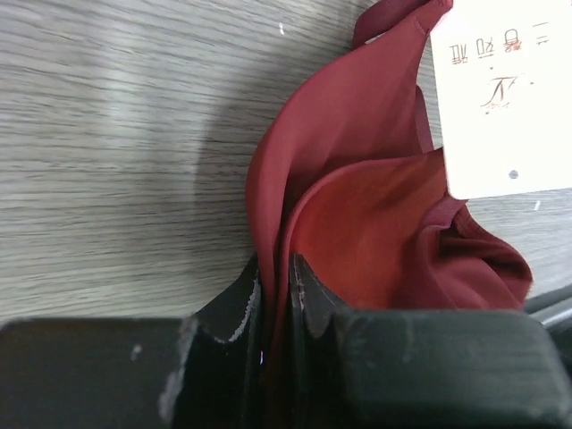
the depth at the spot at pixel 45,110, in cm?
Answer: approx. 10.7cm
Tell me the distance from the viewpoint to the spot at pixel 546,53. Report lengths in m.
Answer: approx. 0.126m
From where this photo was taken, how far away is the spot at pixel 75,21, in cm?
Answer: approx. 10.5cm
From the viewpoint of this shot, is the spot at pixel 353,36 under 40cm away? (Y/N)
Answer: Y
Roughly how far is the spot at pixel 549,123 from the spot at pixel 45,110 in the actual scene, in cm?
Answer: approx. 17.0cm
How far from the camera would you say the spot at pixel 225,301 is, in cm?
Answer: approx. 9.1cm
